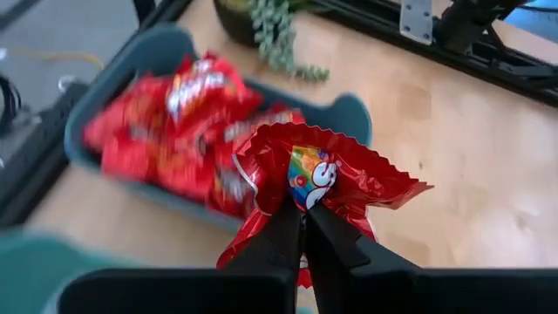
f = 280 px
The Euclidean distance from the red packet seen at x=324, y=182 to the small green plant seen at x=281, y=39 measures 25 cm.
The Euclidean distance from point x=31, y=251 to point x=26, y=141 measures 13 cm.
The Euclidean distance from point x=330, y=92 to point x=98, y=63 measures 132 cm.
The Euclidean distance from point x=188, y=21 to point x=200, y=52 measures 5 cm.
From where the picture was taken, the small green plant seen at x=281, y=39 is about 31 cm away.
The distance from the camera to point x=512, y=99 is 40 cm.
